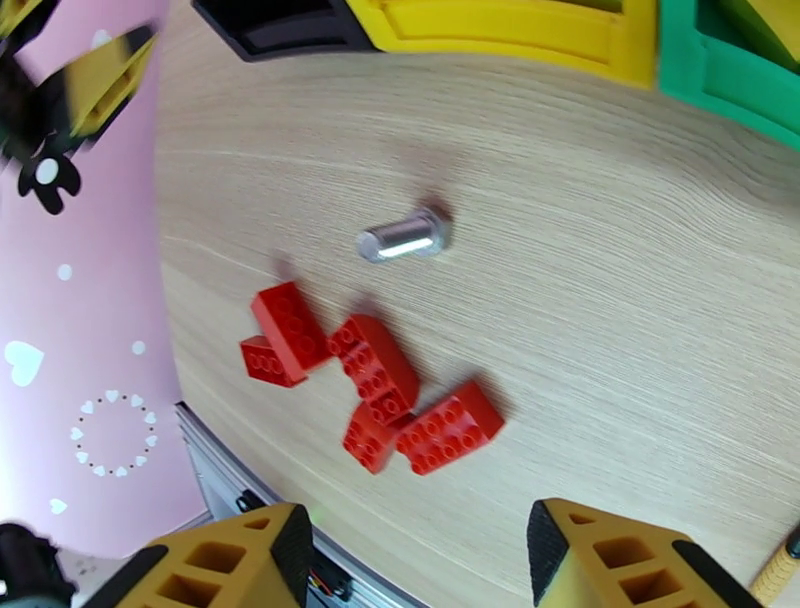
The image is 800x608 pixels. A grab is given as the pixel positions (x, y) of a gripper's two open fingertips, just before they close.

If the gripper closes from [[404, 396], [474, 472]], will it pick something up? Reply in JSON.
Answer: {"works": false, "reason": "blocked"}

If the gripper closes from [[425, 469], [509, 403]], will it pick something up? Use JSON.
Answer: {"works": true}

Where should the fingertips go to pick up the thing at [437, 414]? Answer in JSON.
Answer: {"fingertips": [[426, 358], [469, 488]]}

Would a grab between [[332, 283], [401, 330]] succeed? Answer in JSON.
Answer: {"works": false, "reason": "misses"}

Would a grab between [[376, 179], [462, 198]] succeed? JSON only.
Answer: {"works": false, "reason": "slips"}

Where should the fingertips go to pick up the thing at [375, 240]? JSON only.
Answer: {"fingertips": [[372, 214], [459, 258]]}

